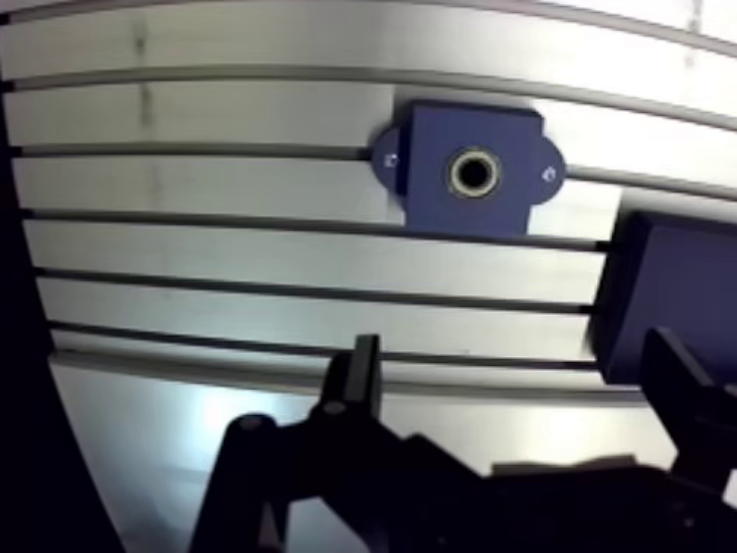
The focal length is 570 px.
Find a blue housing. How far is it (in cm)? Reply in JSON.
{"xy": [434, 184], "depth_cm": 32.5}
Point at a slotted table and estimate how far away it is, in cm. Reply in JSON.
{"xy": [206, 243], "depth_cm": 37.0}
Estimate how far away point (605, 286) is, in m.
0.388
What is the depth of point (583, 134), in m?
0.334
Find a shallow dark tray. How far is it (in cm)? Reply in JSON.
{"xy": [721, 302], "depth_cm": 38.5}
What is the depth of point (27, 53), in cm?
29.8
